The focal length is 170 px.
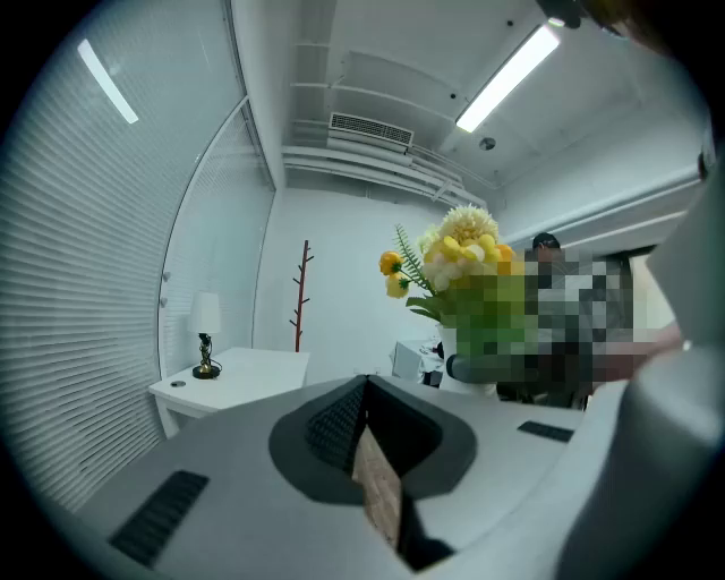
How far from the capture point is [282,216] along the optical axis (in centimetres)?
196.1

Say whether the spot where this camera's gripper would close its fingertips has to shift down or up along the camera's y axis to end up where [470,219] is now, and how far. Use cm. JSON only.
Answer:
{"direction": "up", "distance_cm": 13.0}

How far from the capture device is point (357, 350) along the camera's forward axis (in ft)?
6.574

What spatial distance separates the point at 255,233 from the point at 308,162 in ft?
3.621

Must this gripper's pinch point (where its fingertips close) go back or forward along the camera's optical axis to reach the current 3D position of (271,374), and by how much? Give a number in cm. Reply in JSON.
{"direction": "forward", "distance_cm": 68.2}

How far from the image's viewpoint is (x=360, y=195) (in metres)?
2.243

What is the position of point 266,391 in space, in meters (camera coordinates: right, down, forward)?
(-0.416, 0.438, 0.617)

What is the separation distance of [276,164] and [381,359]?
260.9cm

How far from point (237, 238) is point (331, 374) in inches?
67.76

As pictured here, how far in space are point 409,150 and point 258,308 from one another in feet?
8.839

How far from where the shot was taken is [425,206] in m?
2.488

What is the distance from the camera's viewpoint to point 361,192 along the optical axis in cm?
225.2

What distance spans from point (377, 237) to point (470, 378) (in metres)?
2.236

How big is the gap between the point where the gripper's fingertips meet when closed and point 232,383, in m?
0.863

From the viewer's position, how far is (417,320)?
2226 millimetres

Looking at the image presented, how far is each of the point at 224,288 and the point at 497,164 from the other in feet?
12.448

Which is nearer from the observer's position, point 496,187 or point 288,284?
point 288,284

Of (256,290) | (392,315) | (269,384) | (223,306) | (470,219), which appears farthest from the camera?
(392,315)

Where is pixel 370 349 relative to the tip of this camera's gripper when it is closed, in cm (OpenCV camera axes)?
(8.6, 68.4, 193.4)

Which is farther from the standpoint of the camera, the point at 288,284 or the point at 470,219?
the point at 288,284

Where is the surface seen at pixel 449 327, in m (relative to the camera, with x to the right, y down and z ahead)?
(0.091, 0.040, 0.168)

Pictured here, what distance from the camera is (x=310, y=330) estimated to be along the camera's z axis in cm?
190.1

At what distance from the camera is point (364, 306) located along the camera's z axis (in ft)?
6.818

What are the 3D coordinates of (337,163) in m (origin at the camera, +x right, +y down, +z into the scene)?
(-0.320, -1.534, 1.786)

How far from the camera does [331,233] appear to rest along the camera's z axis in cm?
208.3

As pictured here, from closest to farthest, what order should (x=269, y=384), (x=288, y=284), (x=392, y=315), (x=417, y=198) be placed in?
(x=269, y=384) < (x=288, y=284) < (x=392, y=315) < (x=417, y=198)

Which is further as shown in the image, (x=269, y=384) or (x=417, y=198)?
(x=417, y=198)
